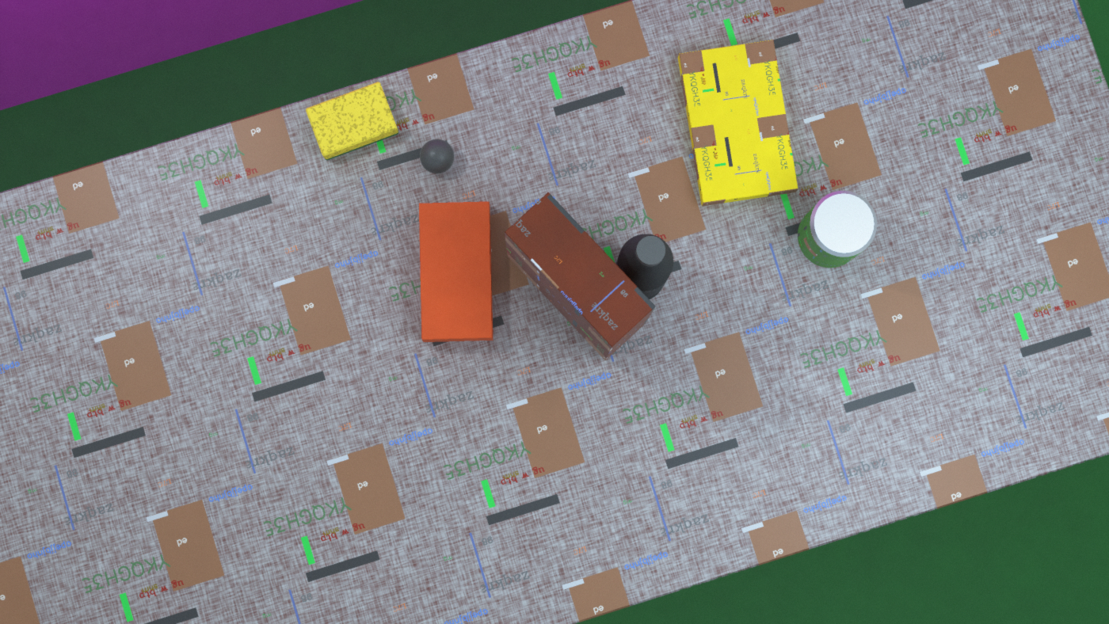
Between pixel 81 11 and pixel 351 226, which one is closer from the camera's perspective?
pixel 351 226

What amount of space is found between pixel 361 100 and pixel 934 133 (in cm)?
66.6

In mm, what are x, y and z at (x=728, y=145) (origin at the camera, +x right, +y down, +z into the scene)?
(200, -192, 2183)

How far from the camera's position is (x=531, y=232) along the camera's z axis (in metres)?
1.989

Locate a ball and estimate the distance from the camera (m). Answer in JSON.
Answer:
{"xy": [436, 156], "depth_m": 2.162}

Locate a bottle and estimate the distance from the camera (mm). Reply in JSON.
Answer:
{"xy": [646, 263], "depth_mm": 1959}

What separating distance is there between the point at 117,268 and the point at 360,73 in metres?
0.990

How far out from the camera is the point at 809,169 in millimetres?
2204

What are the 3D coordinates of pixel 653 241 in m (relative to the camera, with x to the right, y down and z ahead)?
(0.103, -0.073, 1.962)

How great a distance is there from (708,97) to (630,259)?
27.1 cm

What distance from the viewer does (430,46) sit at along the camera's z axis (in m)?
3.103

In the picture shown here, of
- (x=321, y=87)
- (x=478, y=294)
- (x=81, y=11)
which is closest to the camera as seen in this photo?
(x=478, y=294)

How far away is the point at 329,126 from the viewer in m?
2.172

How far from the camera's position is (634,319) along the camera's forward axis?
198.1cm

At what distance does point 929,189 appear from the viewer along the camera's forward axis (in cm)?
220.3

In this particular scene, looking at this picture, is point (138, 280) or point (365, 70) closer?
point (138, 280)

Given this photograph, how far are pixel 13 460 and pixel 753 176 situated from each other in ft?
2.977

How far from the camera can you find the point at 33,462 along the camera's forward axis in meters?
2.165

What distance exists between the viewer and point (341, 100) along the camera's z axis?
217.5cm
